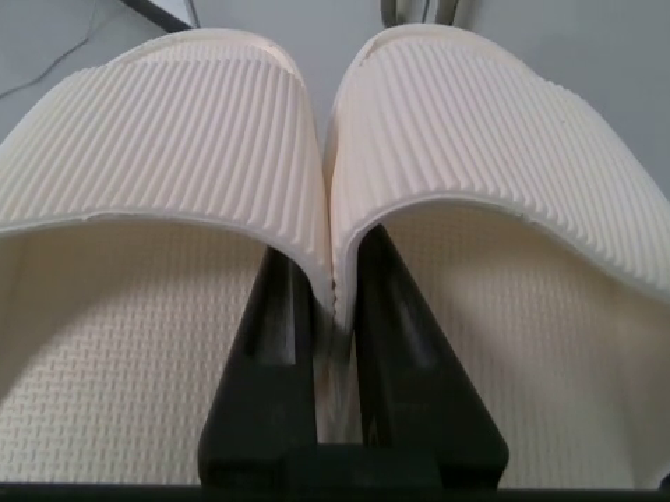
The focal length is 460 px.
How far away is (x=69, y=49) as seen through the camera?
3.770 ft

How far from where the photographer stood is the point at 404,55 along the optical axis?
5.87 inches

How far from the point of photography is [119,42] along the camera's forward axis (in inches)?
45.36

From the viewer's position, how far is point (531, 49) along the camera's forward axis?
28.5 cm

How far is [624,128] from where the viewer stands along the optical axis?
0.285 m

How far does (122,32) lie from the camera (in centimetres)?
116.1
